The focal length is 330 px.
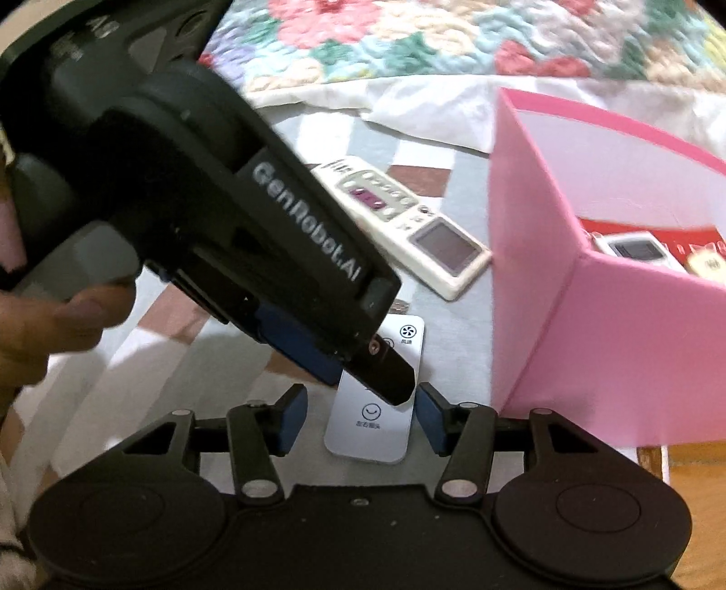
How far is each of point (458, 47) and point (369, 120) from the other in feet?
0.492

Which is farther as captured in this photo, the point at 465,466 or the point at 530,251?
the point at 530,251

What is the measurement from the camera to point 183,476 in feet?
0.184

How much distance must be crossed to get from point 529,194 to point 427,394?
0.093 m

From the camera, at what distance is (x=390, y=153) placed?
375mm

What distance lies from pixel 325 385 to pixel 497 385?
0.093 metres

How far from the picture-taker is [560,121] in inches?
7.74

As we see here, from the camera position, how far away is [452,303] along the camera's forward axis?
0.705 ft

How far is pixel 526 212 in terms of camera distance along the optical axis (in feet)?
0.423

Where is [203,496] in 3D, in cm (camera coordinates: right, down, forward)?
(-2.9, 3.4, 5.1)

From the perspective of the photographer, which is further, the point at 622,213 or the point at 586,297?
the point at 622,213

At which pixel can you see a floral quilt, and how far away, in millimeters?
(453,41), 274 millimeters

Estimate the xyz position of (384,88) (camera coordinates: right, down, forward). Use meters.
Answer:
(0.031, -0.275, 0.346)

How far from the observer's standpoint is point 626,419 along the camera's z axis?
0.118 metres

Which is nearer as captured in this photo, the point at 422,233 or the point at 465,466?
the point at 465,466

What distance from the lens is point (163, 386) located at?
0.202 metres

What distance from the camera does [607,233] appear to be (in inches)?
9.17

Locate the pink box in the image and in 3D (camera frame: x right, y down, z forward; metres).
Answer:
(590, 317), at (0.070, 0.001, 0.085)

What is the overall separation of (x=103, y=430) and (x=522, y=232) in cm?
28.9
